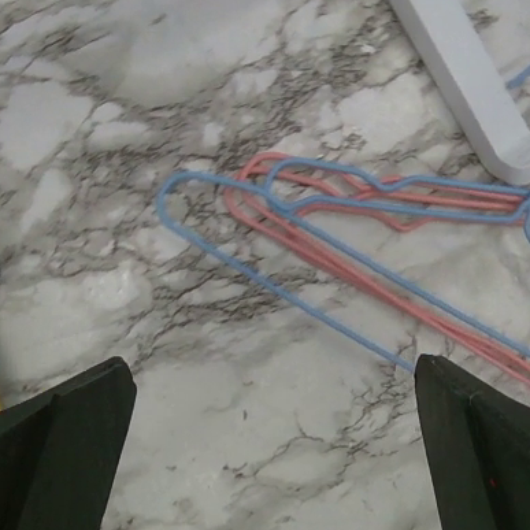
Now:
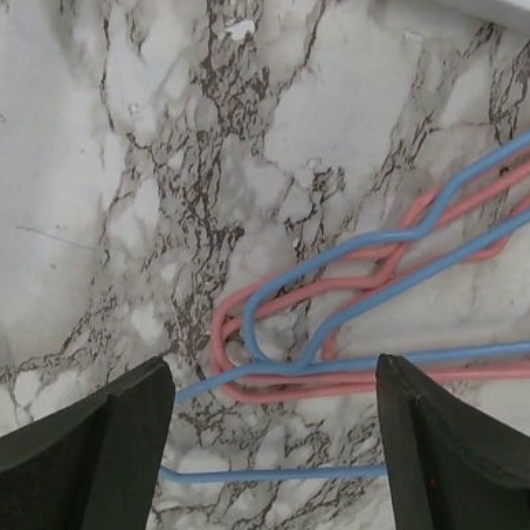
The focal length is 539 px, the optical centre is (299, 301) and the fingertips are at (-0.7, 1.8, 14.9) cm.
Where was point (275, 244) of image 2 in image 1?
[309, 148]
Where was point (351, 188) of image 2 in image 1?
[362, 153]
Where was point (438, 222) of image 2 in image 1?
[394, 193]
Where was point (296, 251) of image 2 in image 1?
[318, 158]
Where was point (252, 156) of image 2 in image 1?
[331, 102]
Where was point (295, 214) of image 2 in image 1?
[330, 143]
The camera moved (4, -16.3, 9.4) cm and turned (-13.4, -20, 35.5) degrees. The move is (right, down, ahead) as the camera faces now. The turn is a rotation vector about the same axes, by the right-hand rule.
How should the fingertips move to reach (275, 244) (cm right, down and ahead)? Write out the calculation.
In image 1: (309, 148)
Lens distortion: small
With the camera's turn undone = (309, 148) rotated by (13.4, 20, -35.5) degrees = (355, -37)
Parallax in y = -37 - 244 = -281 px
Pixels from centre = -37 - 301 = -338 px
Depth = (focal length × move down - pixels from centre × move ahead) / parallax = (539 × (-16.3) - (-338) × 9.4) / (-281) = (-8785.7 - (-3177.2)) / (-281) = -5608.5 / (-281) = 20.0 cm
Right of the camera = (x - centre x) × depth / focal length = (275 - 299) × 20.0 / 539 = -0.9 cm
Down from the camera = (y - centre y) × depth / focal length = (244 - 301) × 20.0 / 539 = -2.1 cm
From the fingertips = (right, down, depth) - fingertips = (-0.9, -2.1, 20.0) - (-0.7, 1.8, 14.9) = (-0.2, -3.9, 5.1) cm
Between the fingers? no
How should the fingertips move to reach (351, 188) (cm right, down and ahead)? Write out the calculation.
In image 1: (362, 153)
Lens distortion: small
With the camera's turn undone = (362, 153) rotated by (13.4, 20, -35.5) degrees = (409, -80)
Parallax in y = -80 - 188 = -268 px
Pixels from centre = -80 - 301 = -381 px
Depth = (focal length × move down - pixels from centre × move ahead) / parallax = (539 × (-16.3) - (-381) × 9.4) / (-268) = (-8785.7 - (-3581.4)) / (-268) = -5204.3 / (-268) = 19.4 cm
Right of the camera = (x - centre x) × depth / focal length = (351 - 299) × 19.4 / 539 = 1.9 cm
Down from the camera = (y - centre y) × depth / focal length = (188 - 301) × 19.4 / 539 = -4.1 cm
From the fingertips = (right, down, depth) - fingertips = (1.9, -4.1, 19.4) - (-0.7, 1.8, 14.9) = (2.6, -5.9, 4.5) cm
Between the fingers? no
